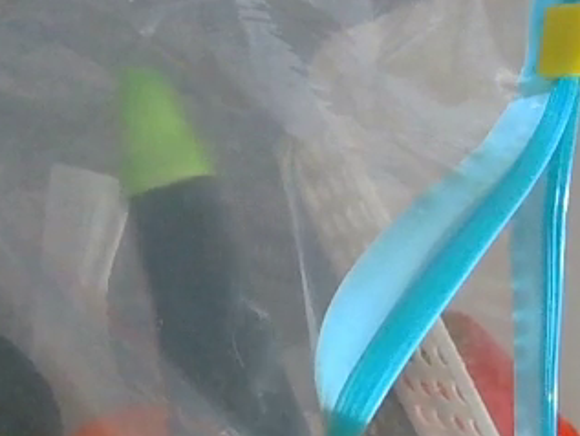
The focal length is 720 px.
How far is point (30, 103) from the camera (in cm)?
29.0
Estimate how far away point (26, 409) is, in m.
0.263
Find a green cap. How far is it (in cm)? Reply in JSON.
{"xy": [165, 152], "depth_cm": 30.8}
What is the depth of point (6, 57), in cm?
29.0
